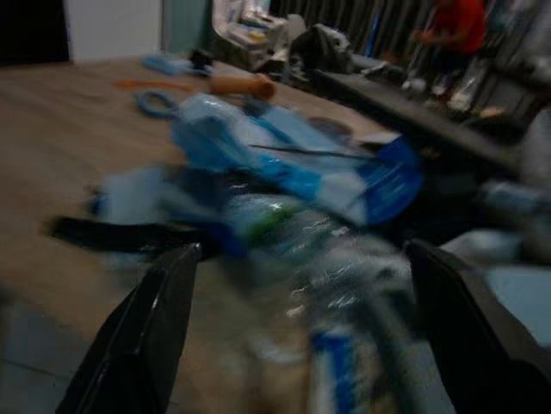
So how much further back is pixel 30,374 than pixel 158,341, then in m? 0.767
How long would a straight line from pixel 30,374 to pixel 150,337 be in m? 1.033
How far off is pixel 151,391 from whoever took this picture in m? 0.070
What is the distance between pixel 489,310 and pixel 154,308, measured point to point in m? 0.071
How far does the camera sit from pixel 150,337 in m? 0.071
